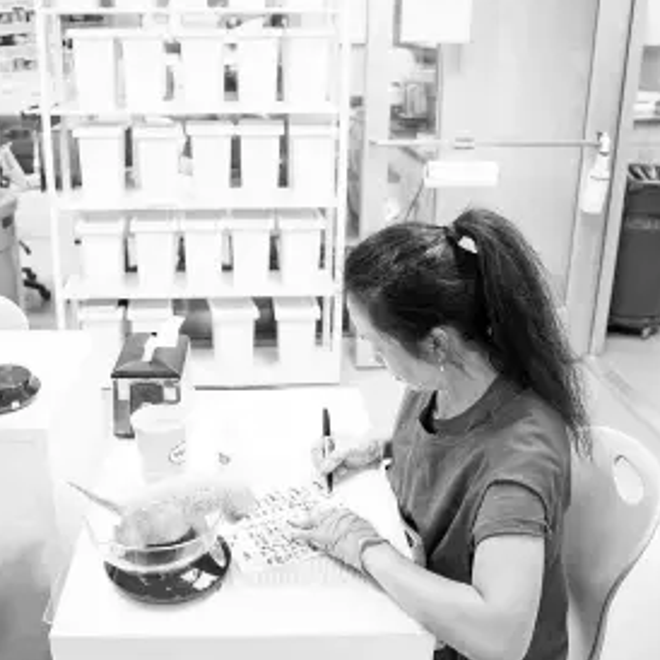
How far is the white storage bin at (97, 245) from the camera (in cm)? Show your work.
Edges: (100, 214), (100, 284)
True span ≈ 29.7 cm
Apparent span = 284 - 214 = 70 px
Focal length ≈ 790 px
Distance from the camera = focal length · true span / apparent span = 790 · 29.7 / 70 = 335.2 cm
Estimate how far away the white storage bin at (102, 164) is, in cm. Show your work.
Edges: (99, 125), (99, 195)
True span ≈ 28.4 cm
Apparent span = 195 - 125 = 70 px
Distance from the camera = focal length · true span / apparent span = 790 · 28.4 / 70 = 320.5 cm
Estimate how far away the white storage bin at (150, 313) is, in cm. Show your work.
Edges: (126, 314), (174, 314)
True span ≈ 20.5 cm
Apparent span = 174 - 126 = 48 px
Distance from the camera = focal length · true span / apparent span = 790 · 20.5 / 48 = 337.4 cm
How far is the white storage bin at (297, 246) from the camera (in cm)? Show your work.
Edges: (300, 211), (300, 281)
True span ≈ 29.6 cm
Apparent span = 281 - 211 = 70 px
Distance from the camera = focal length · true span / apparent span = 790 · 29.6 / 70 = 334.1 cm
